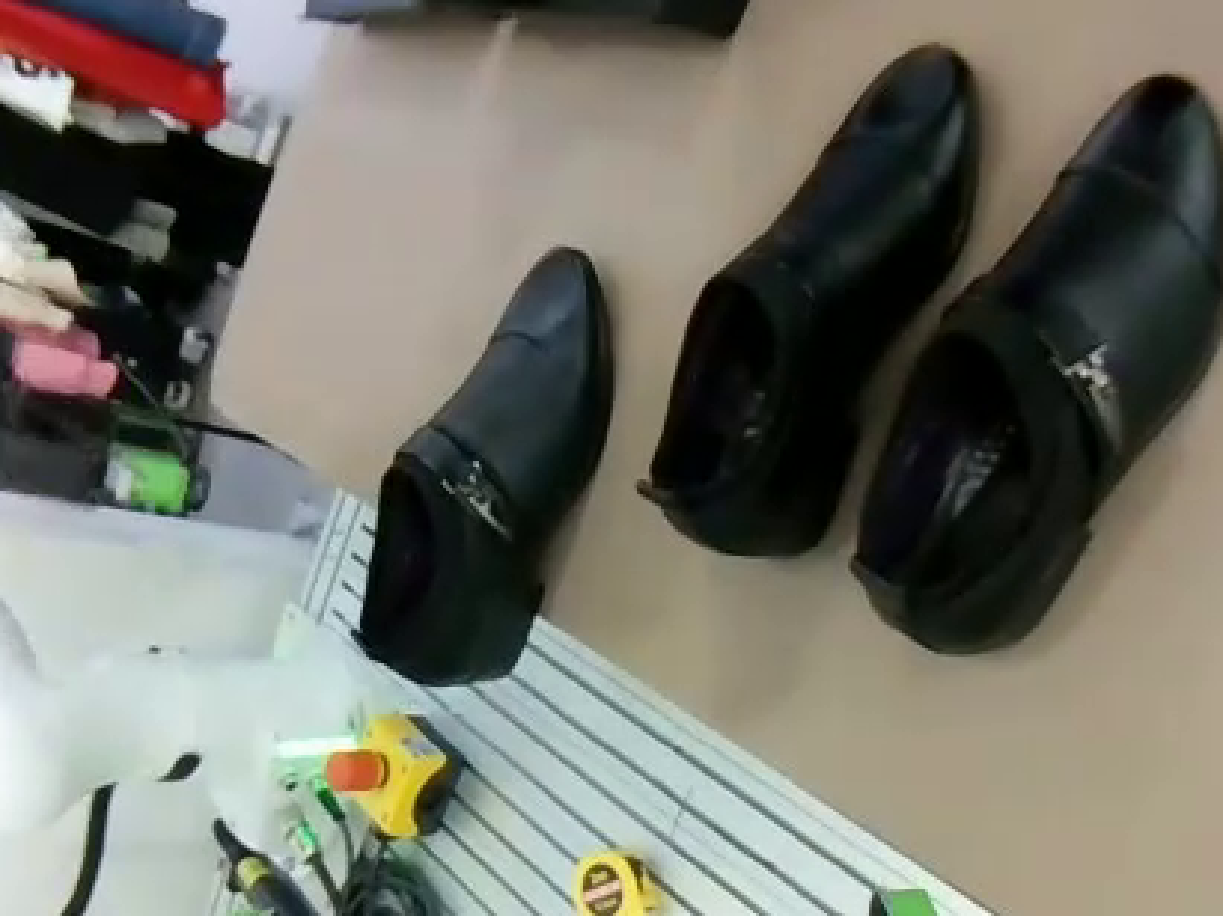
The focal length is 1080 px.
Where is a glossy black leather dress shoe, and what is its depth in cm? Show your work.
Location: (483, 483)
Edges: (408, 675), (578, 253)
Span in the image = √((578 - 408)² + (675 - 253)²) = 455 px
Actual span ≈ 27.0 cm
Depth = focal length · actual span / span in the image = 1080 · 27.0 / 455 = 64.1 cm
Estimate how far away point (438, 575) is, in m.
0.611
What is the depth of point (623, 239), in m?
0.640
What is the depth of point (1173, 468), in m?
0.404
